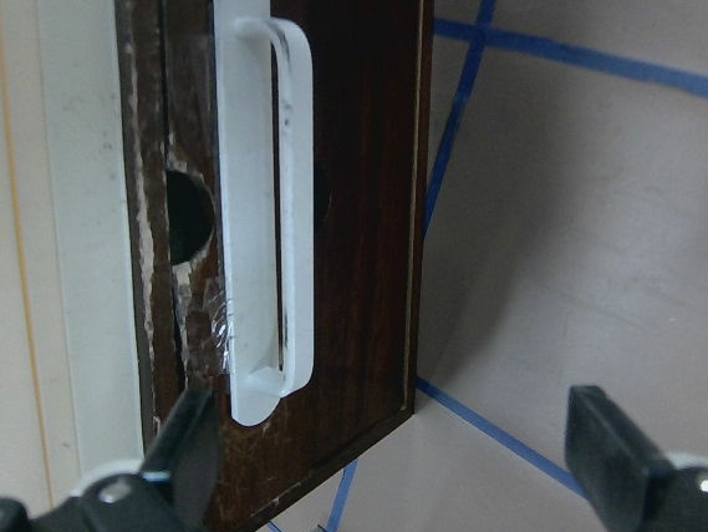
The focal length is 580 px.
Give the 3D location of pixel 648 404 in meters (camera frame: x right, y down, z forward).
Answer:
(0.161, 0.075, 0.320)

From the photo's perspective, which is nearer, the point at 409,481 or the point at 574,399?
the point at 574,399

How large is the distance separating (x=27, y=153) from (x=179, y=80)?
0.061 metres

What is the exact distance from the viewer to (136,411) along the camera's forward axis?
9.35 inches

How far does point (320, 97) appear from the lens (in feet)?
0.934

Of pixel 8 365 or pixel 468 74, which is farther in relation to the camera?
pixel 468 74

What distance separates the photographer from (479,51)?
0.336 metres

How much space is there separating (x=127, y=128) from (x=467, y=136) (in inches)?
8.19

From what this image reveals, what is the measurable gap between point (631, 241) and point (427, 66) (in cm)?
15.4

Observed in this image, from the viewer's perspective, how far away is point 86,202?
0.207 m

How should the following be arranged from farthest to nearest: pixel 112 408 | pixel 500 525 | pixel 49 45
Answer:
pixel 500 525
pixel 112 408
pixel 49 45

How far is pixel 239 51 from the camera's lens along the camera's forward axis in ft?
0.760

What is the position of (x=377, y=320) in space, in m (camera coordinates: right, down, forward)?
(0.014, 0.033, 0.357)

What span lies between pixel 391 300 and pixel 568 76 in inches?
6.40

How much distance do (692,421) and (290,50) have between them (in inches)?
10.79

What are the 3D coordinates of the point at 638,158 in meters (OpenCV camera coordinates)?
(0.145, -0.055, 0.297)

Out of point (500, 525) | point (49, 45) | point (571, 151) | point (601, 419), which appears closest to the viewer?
point (601, 419)

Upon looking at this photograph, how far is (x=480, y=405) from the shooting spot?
15.24 inches

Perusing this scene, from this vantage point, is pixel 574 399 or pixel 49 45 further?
pixel 49 45

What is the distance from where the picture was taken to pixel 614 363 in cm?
32.7

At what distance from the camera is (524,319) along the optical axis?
0.355 meters

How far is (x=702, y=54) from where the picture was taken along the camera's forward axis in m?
0.271

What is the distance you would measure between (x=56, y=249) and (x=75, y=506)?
129mm
